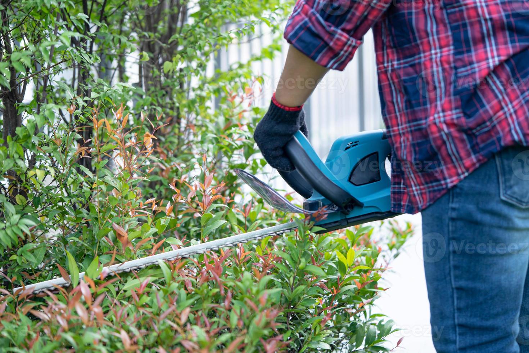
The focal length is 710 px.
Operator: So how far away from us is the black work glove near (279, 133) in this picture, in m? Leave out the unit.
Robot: 1.263
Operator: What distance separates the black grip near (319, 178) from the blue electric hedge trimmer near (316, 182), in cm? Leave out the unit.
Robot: 1.1
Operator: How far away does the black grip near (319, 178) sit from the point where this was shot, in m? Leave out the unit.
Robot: 1.305
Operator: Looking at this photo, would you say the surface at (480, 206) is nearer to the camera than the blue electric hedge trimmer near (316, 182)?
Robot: yes
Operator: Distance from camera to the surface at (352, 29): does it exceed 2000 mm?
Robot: no
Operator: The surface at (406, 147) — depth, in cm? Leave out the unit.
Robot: 112.6
